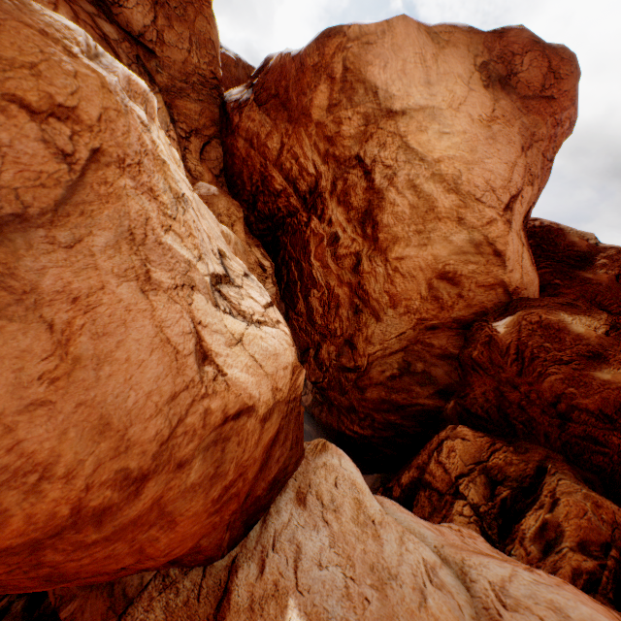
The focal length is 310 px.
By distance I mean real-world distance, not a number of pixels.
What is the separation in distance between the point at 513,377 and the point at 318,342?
9.72 meters

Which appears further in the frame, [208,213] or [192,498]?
[208,213]

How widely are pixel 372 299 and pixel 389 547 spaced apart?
10.9m

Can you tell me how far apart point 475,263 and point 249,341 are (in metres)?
12.0

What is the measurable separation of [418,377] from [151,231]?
14.2 meters

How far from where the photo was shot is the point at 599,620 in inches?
188

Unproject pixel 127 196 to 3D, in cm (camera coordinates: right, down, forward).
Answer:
(-287, -179, 488)

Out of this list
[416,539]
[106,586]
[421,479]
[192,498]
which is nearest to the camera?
[192,498]

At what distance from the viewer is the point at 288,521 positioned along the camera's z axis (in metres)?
6.94

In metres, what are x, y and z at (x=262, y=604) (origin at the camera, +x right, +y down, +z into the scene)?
(-0.91, 5.57, 5.89)

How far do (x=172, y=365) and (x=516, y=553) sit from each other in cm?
1057

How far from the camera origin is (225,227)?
1344 centimetres

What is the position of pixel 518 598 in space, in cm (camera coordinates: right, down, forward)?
(348, 481, 520)

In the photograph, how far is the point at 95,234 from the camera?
14.6 feet

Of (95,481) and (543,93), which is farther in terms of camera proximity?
(543,93)

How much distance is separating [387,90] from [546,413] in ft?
50.0

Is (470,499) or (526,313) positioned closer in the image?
(470,499)

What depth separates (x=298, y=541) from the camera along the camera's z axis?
6473mm

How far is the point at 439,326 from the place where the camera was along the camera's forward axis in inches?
605

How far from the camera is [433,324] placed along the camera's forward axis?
50.2ft

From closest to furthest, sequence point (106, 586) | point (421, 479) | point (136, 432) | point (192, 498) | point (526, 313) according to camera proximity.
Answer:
1. point (136, 432)
2. point (192, 498)
3. point (106, 586)
4. point (421, 479)
5. point (526, 313)

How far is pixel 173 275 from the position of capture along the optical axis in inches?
207

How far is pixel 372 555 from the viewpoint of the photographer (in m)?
6.03
